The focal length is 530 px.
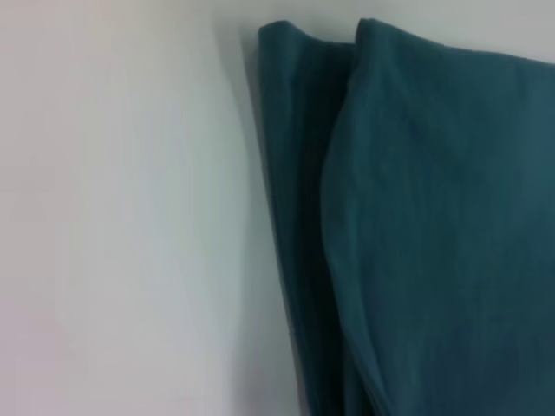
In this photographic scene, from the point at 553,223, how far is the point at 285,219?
0.551 ft

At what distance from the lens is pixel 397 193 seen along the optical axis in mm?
253

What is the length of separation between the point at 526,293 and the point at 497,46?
144 millimetres

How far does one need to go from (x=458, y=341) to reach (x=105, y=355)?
0.528 ft

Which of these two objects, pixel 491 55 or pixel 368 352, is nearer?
pixel 368 352

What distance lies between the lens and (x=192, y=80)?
0.22 metres

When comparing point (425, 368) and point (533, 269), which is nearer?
point (425, 368)

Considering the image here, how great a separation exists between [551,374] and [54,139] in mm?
260

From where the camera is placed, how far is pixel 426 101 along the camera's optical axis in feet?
0.88

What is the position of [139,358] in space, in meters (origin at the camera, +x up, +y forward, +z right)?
(-0.053, 0.192, -0.048)

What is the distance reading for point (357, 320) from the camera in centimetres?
22.7

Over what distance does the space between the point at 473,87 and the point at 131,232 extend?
195 mm

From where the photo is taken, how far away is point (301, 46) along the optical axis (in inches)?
9.36

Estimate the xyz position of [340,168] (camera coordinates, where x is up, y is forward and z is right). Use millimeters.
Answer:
(19, 235, 30)

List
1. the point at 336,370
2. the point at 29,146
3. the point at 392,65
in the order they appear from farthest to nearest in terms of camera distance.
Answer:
1. the point at 392,65
2. the point at 336,370
3. the point at 29,146

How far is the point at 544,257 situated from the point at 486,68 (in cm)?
10.8

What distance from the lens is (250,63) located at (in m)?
0.23

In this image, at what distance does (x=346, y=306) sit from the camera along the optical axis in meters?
0.23

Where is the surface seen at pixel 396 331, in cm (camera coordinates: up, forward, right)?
(-5.3, 23.7, 5.6)

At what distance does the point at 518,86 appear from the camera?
29.7cm

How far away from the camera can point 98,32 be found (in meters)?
0.20

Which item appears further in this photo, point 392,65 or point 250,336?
point 392,65

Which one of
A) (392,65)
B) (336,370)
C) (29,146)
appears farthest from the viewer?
(392,65)
